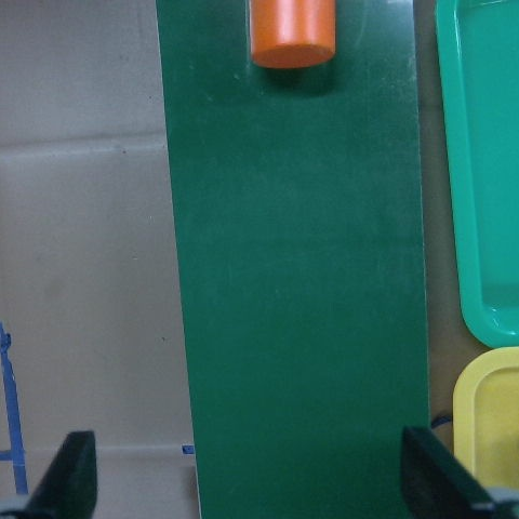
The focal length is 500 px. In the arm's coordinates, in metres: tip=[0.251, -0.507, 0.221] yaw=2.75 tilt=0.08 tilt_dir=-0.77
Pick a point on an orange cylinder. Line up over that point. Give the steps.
Orange cylinder: at (291, 31)
Spot straight below the gripper: (248, 337)
Offset right in the picture ≈ 0.025 m
Offset up in the picture ≈ 0.170 m
Picture right, in the arm's axes = (cos(yaw), sin(yaw)) = (cos(2.75), sin(2.75)) = (-0.924, 0.382)
Picture up, in the arm's axes = (-sin(yaw), cos(yaw)) = (-0.382, -0.924)
Move = offset right × picture right + offset up × picture up = 0.025 × (-0.924, 0.382) + 0.170 × (-0.382, -0.924) = (-0.088, -0.148) m
Goal = tip + move = (0.251, -0.507) + (-0.088, -0.148) = (0.163, -0.655) m
Length of the move = √((-0.088)² + (-0.148)²) = 0.172 m
Lined up to begin with (within 0.02 m)? 0.172 ≥ 0.02, so no
